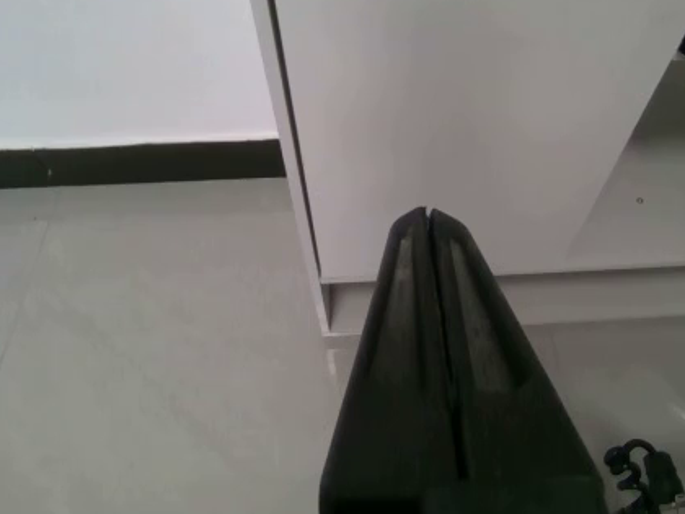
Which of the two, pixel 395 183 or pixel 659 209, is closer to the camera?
pixel 395 183

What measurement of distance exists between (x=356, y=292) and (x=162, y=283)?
0.672ft

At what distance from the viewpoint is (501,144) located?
1.072 ft

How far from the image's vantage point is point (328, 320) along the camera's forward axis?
51.8 cm

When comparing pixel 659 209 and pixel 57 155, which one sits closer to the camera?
pixel 659 209

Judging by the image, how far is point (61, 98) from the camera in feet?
1.795

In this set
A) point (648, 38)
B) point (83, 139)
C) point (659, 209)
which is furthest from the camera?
point (83, 139)

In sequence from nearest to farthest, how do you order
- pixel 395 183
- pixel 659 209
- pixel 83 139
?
pixel 395 183 < pixel 659 209 < pixel 83 139

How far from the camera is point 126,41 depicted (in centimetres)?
50.1

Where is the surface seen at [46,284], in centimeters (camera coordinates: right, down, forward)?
(-30.8, 2.9, 57.5)

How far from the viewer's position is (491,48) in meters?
0.270

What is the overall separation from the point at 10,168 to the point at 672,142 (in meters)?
0.695

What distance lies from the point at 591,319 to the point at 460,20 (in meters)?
0.382

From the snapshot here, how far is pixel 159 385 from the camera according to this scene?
51.6 centimetres

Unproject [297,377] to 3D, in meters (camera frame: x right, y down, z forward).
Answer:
(-0.043, 0.116, 0.516)

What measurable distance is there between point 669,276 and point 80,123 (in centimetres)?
64.2

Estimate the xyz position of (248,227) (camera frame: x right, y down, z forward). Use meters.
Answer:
(-0.105, -0.033, 0.602)

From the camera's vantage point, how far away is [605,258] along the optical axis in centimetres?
43.6

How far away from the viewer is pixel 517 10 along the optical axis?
25.4cm

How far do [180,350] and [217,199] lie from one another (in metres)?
0.180

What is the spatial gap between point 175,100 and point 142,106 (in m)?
0.036

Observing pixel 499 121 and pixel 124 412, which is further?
pixel 124 412

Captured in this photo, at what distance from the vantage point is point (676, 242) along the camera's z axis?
433mm
